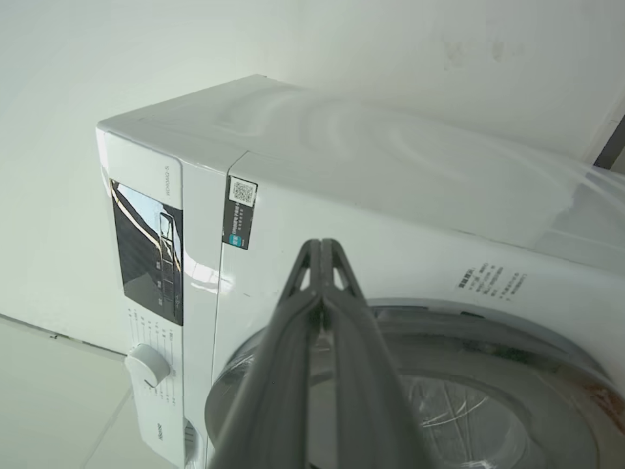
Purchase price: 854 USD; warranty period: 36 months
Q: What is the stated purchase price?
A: 854 USD
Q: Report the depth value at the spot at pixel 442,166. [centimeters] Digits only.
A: 41.7
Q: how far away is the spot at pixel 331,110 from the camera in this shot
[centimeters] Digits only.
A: 57.7
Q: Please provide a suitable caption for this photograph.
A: A robotic gripper is positioned in front of a white front-loading washing machine.
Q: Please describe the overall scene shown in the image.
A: A white front-loading appliance with a round door, a dark display panel and a control knob appears tilted in the view, standing beside a pale wall. A grey gripper extends from the bottom of the image towards the appliance, and a sticker bearing a QR code is attached to its front.
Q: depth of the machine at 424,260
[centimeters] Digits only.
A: 27.1
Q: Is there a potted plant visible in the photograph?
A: No, there is no potted plant visible in the photograph.
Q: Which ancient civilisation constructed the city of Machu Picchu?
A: The Inca civilisation
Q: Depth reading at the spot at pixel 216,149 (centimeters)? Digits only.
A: 30.1
